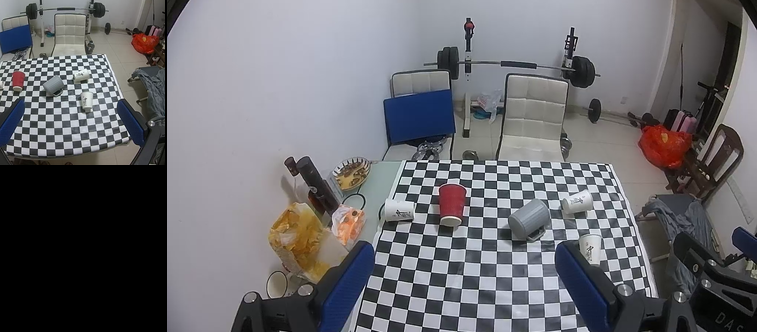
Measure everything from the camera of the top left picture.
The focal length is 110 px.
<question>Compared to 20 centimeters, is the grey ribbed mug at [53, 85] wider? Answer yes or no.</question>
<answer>No</answer>
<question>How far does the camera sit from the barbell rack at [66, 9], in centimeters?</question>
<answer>Somewhere near 188.8 centimeters.</answer>
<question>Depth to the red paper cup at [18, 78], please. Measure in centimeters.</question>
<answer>64.2 centimeters.</answer>
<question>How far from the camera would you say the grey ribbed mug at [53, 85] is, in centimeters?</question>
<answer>It's roughly 61.8 centimeters from the lens.</answer>
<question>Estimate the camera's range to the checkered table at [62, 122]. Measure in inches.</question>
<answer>Around 21.5 inches.</answer>
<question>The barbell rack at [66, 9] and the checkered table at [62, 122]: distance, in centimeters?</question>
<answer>roughly 193.6 centimeters</answer>
